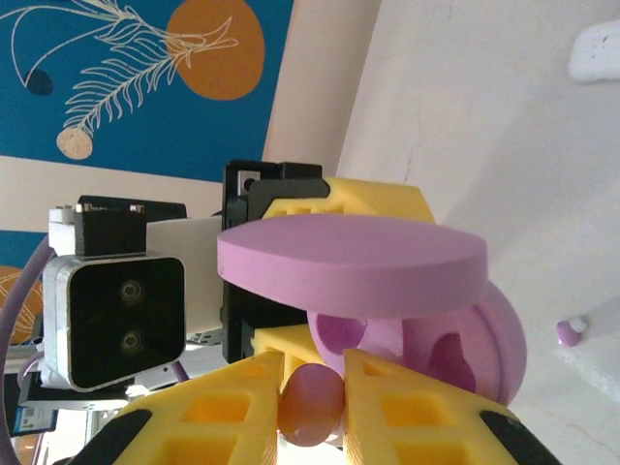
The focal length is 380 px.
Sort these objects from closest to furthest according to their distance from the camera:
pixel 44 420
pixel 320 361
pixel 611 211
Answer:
pixel 320 361 < pixel 611 211 < pixel 44 420

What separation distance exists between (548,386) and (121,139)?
2.155 ft

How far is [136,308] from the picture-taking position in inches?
5.18

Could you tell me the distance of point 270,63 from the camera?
0.652 m

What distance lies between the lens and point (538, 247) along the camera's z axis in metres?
0.356

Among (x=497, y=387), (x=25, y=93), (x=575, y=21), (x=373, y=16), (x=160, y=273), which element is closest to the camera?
(x=497, y=387)

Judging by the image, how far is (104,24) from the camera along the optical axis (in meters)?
0.548

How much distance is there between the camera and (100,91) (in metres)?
0.579

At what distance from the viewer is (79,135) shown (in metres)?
0.593

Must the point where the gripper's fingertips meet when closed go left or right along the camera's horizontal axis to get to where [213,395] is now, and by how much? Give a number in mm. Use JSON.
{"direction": "left", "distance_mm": 19}

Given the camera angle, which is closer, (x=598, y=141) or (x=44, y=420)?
(x=598, y=141)

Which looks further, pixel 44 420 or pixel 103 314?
pixel 44 420

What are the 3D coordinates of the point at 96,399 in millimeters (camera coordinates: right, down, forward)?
(-321, 257, 574)

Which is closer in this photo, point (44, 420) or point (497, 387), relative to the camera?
point (497, 387)

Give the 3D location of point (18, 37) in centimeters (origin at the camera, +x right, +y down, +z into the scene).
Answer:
(-39.8, -26.7, 52.0)

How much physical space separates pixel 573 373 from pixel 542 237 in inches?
4.73

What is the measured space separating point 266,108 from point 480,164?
39.8 centimetres

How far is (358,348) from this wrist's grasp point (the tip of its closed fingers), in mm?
13

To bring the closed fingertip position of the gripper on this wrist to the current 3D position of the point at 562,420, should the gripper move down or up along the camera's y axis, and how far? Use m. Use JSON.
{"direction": "down", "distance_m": 0.131}

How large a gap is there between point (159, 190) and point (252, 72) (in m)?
0.262

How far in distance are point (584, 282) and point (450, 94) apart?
268 mm

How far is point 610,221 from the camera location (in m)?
0.303

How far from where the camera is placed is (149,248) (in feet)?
0.504

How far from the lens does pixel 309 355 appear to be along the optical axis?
0.119 m

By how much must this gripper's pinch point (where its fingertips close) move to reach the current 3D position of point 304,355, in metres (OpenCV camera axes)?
(-0.002, 0.005, 0.027)

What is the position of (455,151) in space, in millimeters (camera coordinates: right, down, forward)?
(179, -96, 456)

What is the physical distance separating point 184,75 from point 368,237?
0.634 meters
